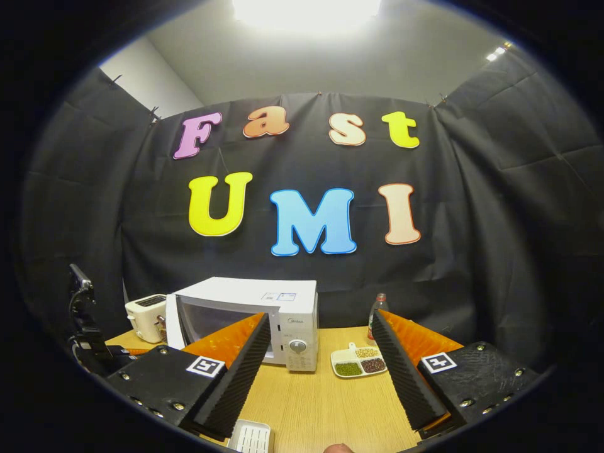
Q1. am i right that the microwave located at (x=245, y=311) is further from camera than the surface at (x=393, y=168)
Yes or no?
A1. no

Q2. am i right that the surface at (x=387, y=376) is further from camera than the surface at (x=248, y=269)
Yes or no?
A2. no

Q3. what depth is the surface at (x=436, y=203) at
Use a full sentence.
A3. The surface at (x=436, y=203) lies at roughly 78.4 centimetres from the camera.

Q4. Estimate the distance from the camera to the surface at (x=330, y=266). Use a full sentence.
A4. The surface at (x=330, y=266) lies at roughly 79.6 centimetres from the camera.

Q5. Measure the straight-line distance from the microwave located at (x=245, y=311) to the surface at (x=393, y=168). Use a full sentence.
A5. The surface at (x=393, y=168) lies at a distance from the microwave located at (x=245, y=311) of about 87.8 centimetres.

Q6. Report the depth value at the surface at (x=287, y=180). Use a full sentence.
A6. The estimated depth of the surface at (x=287, y=180) from the camera is 87.1 centimetres.

